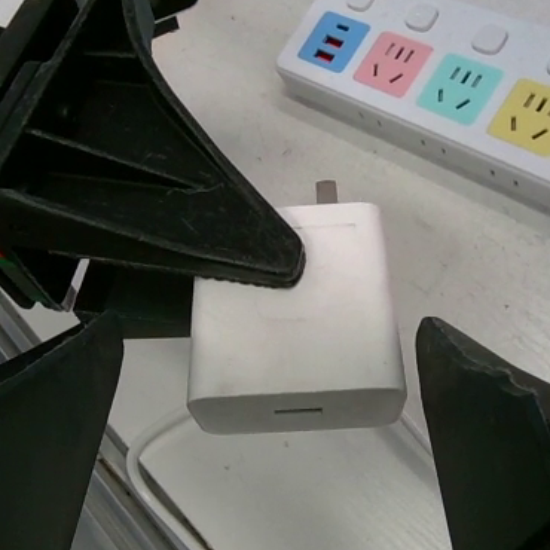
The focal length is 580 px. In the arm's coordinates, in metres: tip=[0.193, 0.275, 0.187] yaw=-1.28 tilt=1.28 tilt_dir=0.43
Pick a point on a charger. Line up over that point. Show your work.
Charger: at (302, 357)
Spot straight below the gripper: (267, 330)
Error right in the picture ≈ 0.010 m
Error up in the picture ≈ -0.008 m
Picture right, in the arm's axes = (cos(yaw), sin(yaw)) = (cos(-1.28), sin(-1.28)) = (0.287, -0.958)
Picture up, in the arm's axes = (-sin(yaw), cos(yaw)) = (0.958, 0.287)
Move = error right × picture right + error up × picture up = 0.010 × (0.287, -0.958) + (-0.008) × (0.958, 0.287) = (-0.005, -0.012) m
Target = tip + move = (0.193, 0.275) + (-0.005, -0.012) = (0.188, 0.263) m
Length of the move = √((-0.005)² + (-0.012)²) = 0.013 m
Lined up before the move (within 0.02 m)? 0.013 < 0.02, so yes
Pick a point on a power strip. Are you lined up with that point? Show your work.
Power strip: at (534, 109)
Spot straight below the gripper: (267, 330)
Error right in the picture ≈ 0.077 m
Error up in the picture ≈ 0.136 m
Picture right, in the arm's axes = (cos(yaw), sin(yaw)) = (cos(-1.28), sin(-1.28)) = (0.287, -0.958)
Picture up, in the arm's axes = (-sin(yaw), cos(yaw)) = (0.958, 0.287)
Move = error right × picture right + error up × picture up = 0.077 × (0.287, -0.958) + 0.136 × (0.958, 0.287) = (0.152, -0.035) m
Target = tip + move = (0.193, 0.275) + (0.152, -0.035) = (0.345, 0.240) m
Length of the move = √(0.152² + (-0.035)²) = 0.156 m
Lined up (within 0.02 m)? 0.156 ≥ 0.02, so no
